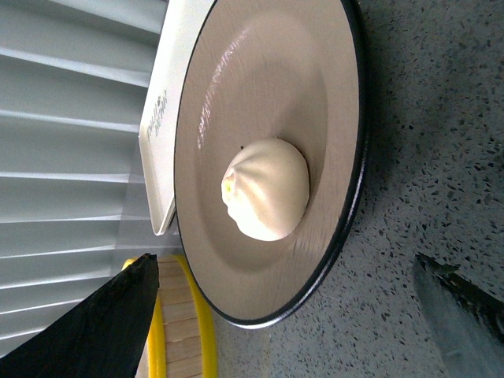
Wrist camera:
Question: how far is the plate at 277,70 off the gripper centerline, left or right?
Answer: Roughly 0.008m right.

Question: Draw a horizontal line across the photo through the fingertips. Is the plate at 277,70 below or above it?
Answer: The plate at 277,70 appears above the fingertips in the photo.

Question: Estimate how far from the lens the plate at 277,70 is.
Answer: The depth is 0.205m.

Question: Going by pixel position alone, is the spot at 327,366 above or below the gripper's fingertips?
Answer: The spot at 327,366 appears below the gripper's fingertips in the picture.

